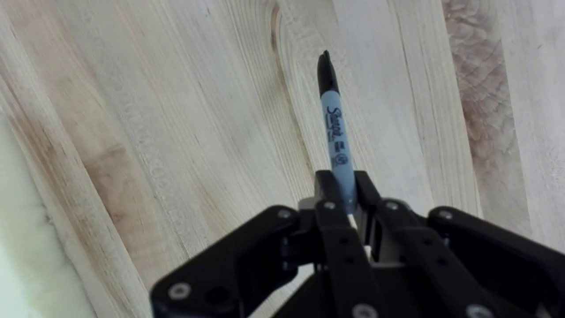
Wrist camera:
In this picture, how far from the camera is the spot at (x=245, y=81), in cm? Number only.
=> 28.1
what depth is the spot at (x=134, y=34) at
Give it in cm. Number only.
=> 27.1
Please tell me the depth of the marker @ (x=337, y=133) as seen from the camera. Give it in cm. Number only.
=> 17.8
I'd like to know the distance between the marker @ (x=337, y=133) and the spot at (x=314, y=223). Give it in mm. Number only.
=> 69
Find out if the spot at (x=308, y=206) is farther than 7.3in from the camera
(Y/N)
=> N
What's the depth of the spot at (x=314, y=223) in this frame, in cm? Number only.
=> 12.3
